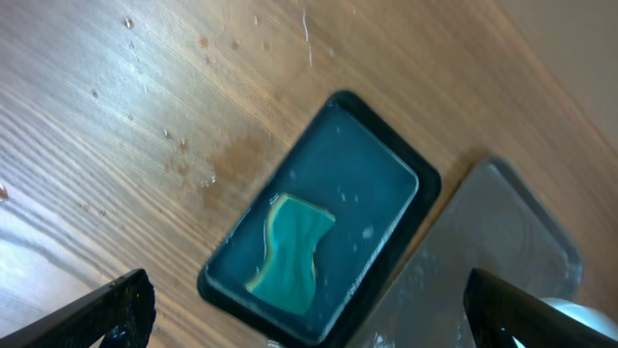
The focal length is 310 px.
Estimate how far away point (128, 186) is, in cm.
31.8
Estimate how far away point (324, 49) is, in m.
0.385
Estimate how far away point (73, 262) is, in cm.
30.4
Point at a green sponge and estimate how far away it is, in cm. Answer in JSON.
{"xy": [290, 253], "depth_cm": 37.1}
